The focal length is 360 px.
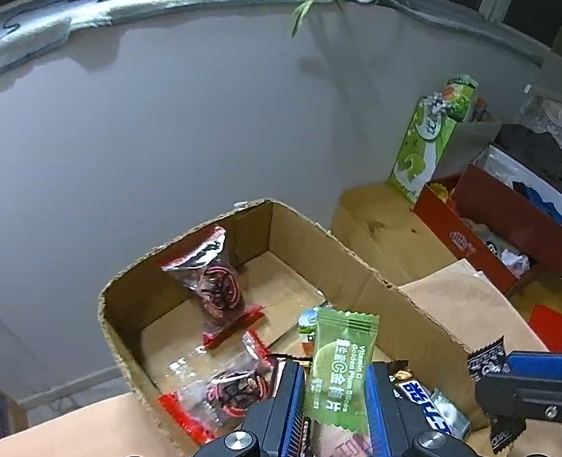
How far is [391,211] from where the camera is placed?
2.589 ft

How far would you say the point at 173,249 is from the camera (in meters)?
0.250

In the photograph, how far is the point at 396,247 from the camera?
2.316 ft

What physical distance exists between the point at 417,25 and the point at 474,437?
66.4 cm

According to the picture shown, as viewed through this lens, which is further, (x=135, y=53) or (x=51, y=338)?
(x=51, y=338)

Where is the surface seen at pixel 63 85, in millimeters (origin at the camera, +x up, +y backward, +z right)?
(200, -388, -297)

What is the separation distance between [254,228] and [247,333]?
9.4 centimetres

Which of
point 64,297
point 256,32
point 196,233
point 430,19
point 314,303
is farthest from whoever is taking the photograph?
point 64,297

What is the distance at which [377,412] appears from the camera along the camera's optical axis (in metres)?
0.084

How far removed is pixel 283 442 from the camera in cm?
7.5

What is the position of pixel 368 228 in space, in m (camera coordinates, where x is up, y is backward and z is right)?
(0.002, -0.752, 0.186)

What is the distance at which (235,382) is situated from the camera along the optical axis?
0.207 meters

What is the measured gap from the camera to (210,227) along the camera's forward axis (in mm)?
266

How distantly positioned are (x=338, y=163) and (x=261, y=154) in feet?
0.638

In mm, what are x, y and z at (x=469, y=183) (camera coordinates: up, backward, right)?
(101, -641, 373)

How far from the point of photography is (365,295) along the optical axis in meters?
0.258

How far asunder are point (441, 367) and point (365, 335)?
14.0cm

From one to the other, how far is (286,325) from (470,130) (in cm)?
63.8

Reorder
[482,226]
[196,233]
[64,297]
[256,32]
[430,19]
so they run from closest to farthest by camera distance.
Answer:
[196,233]
[256,32]
[430,19]
[64,297]
[482,226]

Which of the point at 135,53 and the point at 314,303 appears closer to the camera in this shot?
the point at 314,303

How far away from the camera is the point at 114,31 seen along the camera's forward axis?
37.7 cm

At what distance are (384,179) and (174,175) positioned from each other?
516mm

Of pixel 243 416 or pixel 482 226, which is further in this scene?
pixel 482 226
